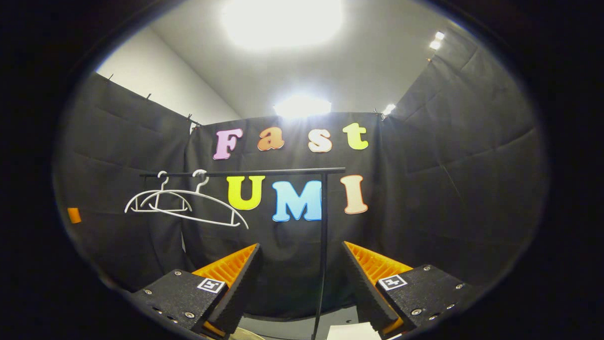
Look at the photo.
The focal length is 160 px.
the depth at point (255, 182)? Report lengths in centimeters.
120.9
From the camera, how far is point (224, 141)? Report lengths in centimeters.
144.1
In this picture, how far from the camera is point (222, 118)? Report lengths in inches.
111.7
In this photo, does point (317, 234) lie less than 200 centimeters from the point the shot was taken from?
Yes.
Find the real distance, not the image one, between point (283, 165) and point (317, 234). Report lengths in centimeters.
63.8
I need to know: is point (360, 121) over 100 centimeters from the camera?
Yes.
